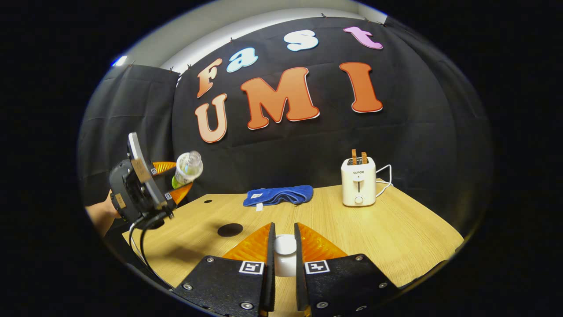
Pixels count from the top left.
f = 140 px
Operator: I need to know which of the folded blue cloth seen at <279, 195> and pixel <180, 140> is farther from the camera.
Robot: Pixel <180, 140>
Operator: How much farther away does pixel <286, 105> sit than the cream toaster seen at <358, 187>?
Robot: Approximately 22.6 centimeters
Operator: Who's farther from the camera here, pixel <315, 86> or pixel <176, 123>?
Robot: Pixel <176, 123>
